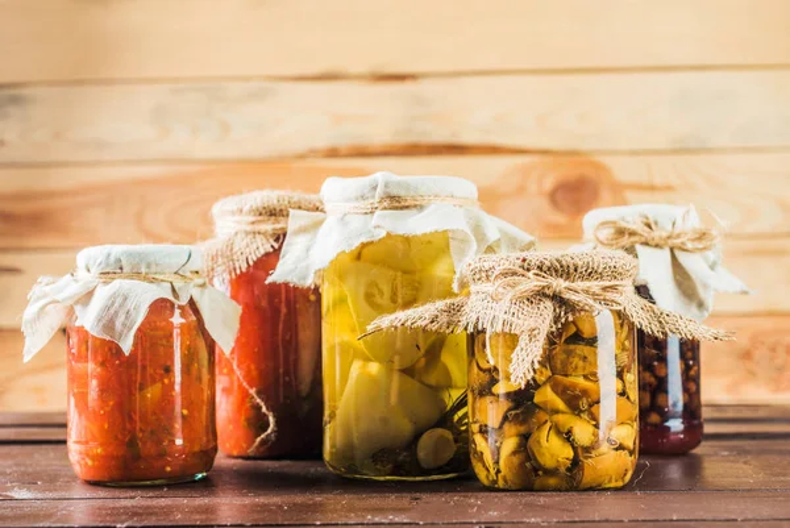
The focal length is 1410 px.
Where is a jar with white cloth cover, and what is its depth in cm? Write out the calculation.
Position in the image: (386, 278)
Opposite edges: (389, 173), (394, 478)
Apparent span = √((394 − 389)² + (478 − 173)²) = 305 px
Real span ≈ 16.9 cm
Distance = focal length × real span ÷ apparent span = 1410 × 16.9 ÷ 305 = 78.1 cm
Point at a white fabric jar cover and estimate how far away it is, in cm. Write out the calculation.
Position in the image: (393, 217)
Opposite edges: (290, 231), (529, 236)
Apparent span = √((529 − 290)² + (236 − 231)²) = 239 px
Real span ≈ 13.2 cm
Distance = focal length × real span ÷ apparent span = 1410 × 13.2 ÷ 239 = 77.9 cm
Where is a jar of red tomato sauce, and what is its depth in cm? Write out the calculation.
Position in the image: (266, 333)
Opposite edges: (253, 194), (277, 454)
Apparent span = √((277 − 253)² + (454 − 194)²) = 261 px
Real span ≈ 16.1 cm
Distance = focal length × real span ÷ apparent span = 1410 × 16.1 ÷ 261 = 87.0 cm
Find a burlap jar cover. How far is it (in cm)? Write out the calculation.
Position in the image: (543, 303)
Opposite edges: (369, 327), (724, 332)
Apparent span = √((724 − 369)² + (332 − 327)²) = 355 px
Real span ≈ 18.1 cm
Distance = focal length × real span ÷ apparent span = 1410 × 18.1 ÷ 355 = 71.9 cm
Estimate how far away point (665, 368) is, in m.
0.85
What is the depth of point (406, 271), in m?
0.78
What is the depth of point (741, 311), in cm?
114.9
